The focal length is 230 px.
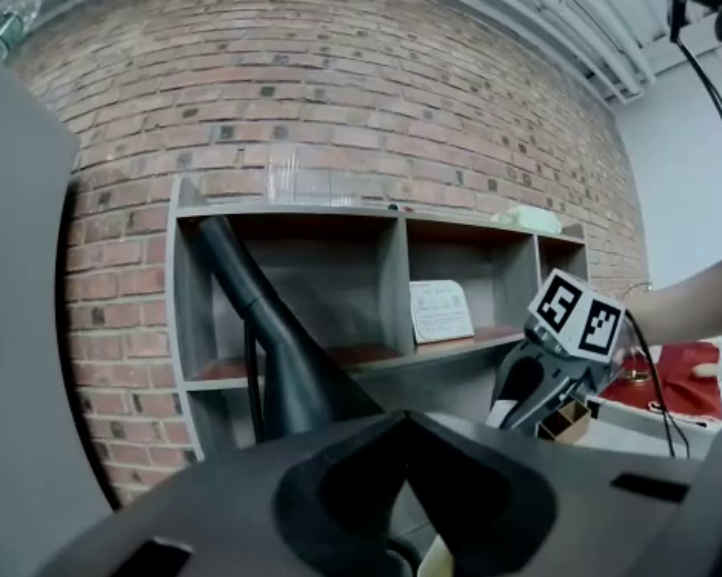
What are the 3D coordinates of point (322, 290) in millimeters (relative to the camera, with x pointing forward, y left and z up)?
(431, 71, -3)

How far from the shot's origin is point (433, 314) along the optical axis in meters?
0.405

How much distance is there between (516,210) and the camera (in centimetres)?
43.0

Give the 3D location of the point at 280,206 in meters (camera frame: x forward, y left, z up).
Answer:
(0.290, 0.104, 0.104)

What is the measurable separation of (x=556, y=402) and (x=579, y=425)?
0.478 meters

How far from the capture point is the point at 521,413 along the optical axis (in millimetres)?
203

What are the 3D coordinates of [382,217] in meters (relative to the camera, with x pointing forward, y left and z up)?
(0.328, -0.029, 0.103)

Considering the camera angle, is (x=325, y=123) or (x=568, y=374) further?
(x=325, y=123)

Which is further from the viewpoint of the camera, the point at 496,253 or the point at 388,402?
the point at 496,253

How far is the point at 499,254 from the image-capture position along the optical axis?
49.3 centimetres

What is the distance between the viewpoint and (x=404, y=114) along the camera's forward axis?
49.8cm

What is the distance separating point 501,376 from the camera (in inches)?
10.51

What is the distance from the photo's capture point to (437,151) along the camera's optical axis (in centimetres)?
51.4

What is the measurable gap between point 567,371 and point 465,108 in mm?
733

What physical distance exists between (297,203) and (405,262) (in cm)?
17.4

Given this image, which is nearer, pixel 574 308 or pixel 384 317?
pixel 574 308

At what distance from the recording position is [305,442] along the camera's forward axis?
6.9 centimetres

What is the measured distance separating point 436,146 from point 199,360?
65.7 centimetres

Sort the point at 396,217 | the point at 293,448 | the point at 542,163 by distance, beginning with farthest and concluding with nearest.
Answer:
1. the point at 542,163
2. the point at 396,217
3. the point at 293,448

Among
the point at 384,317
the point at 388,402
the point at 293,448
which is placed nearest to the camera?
the point at 293,448

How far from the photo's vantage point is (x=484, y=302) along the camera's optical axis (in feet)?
1.678

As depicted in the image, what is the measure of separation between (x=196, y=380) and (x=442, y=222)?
413mm

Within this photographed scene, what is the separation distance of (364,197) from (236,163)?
0.267m
